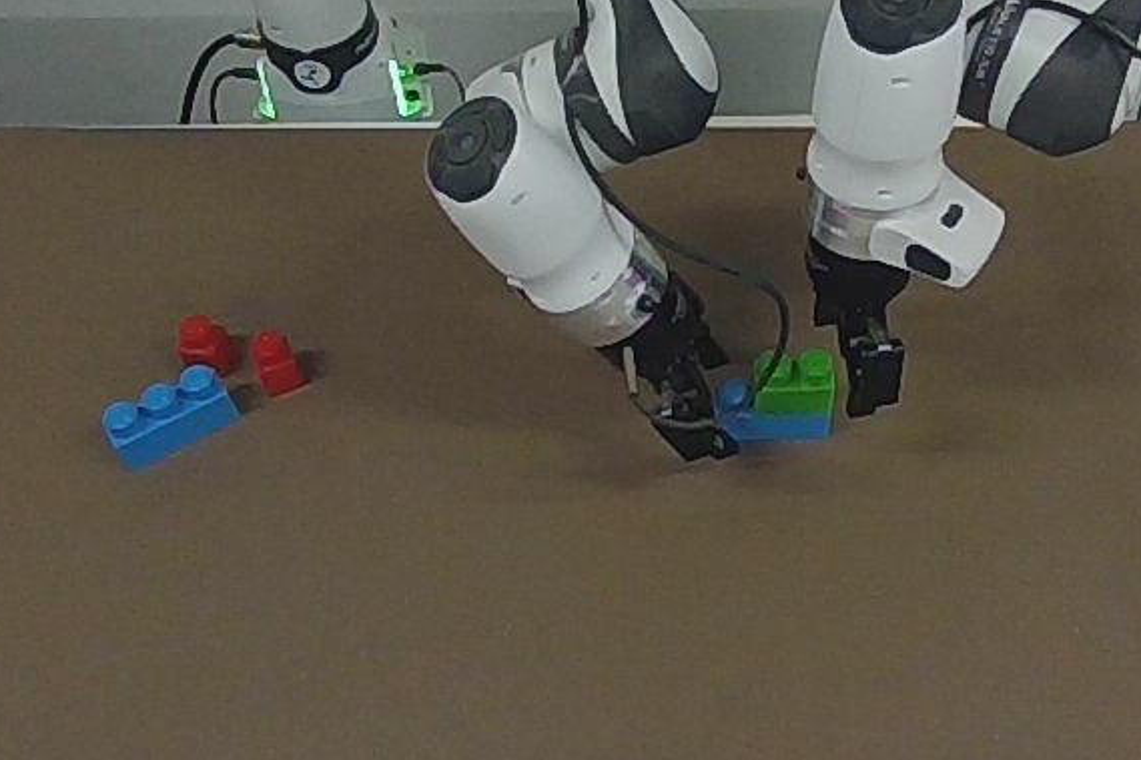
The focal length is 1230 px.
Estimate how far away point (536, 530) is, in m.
0.978
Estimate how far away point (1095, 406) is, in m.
1.054
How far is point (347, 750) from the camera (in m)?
0.876
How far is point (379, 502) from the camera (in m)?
0.991
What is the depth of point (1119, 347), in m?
1.088
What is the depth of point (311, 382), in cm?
105.4
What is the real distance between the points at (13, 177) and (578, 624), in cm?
73.2
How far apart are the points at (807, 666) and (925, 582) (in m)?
0.118
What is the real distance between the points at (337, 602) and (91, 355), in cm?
33.9
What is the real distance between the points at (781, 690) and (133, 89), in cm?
159.1
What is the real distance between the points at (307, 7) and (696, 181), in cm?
42.6
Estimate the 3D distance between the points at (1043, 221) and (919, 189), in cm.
43.9
